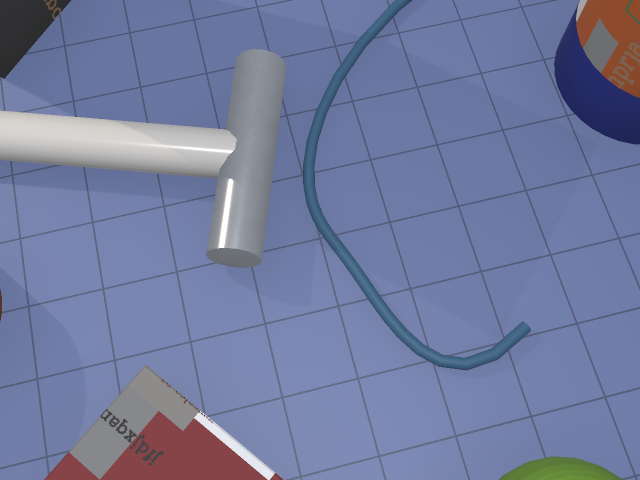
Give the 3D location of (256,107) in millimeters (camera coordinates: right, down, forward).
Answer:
(-32, -66, 393)

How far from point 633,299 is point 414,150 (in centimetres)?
13.2

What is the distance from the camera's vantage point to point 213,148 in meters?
0.386

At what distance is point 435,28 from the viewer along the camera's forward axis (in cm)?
44.3

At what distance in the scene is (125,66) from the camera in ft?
1.420

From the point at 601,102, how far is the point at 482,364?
147 mm

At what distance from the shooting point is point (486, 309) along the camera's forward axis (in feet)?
1.255

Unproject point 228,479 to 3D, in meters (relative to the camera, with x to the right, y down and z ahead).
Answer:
(-0.038, 0.099, 0.326)

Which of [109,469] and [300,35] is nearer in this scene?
[109,469]

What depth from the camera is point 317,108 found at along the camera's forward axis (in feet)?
1.371

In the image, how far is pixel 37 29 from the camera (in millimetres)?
433

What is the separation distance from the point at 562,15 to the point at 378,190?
0.502 ft

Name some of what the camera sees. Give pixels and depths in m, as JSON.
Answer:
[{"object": "hammer", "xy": [180, 152], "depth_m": 0.387}]

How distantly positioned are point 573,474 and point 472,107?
20.4 centimetres

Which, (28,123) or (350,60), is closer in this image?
(28,123)

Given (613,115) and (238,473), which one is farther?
(613,115)

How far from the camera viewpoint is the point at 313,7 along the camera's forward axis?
1.469 ft

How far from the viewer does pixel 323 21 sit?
1.457 feet
